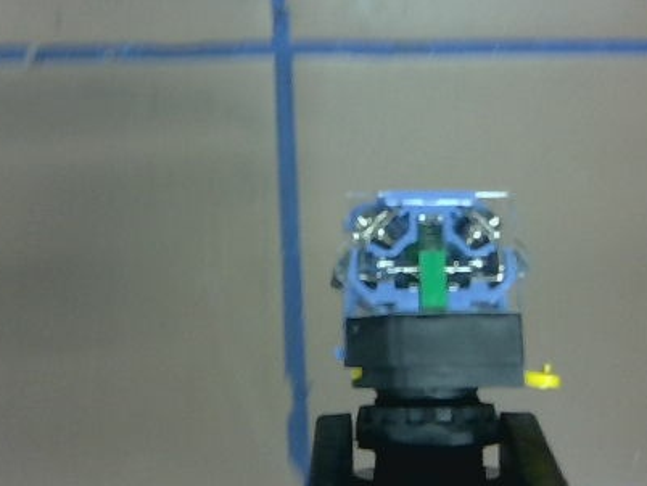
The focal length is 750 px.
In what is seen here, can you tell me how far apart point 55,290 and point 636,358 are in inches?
11.51

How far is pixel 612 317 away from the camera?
0.386m

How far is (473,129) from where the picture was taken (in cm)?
41.2

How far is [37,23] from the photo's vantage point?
41.1cm

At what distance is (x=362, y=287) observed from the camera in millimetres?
149

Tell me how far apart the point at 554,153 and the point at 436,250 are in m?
0.289

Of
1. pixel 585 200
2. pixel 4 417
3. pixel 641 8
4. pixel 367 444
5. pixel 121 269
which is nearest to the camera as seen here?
pixel 367 444

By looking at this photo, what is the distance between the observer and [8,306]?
1.203 ft

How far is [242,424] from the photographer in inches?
14.11

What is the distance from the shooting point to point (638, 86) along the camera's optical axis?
42.9 cm

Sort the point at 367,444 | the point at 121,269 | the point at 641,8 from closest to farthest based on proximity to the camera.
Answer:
the point at 367,444 < the point at 121,269 < the point at 641,8

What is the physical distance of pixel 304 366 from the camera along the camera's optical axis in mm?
368

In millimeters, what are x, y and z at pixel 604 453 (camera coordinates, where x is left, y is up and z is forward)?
(-137, -103, 366)

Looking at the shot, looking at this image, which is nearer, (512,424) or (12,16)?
(512,424)

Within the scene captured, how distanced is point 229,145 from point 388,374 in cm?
27.4

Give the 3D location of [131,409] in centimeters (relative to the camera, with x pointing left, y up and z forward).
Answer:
(8.9, -7.7, 35.7)

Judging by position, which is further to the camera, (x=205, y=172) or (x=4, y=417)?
(x=205, y=172)

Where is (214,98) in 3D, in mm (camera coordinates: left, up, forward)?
(59, 79, 406)

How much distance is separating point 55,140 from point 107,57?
55mm

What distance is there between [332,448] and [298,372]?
0.224 m

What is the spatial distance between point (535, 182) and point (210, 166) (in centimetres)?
17.7

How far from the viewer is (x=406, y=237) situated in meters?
0.150

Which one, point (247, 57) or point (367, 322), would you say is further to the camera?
point (247, 57)
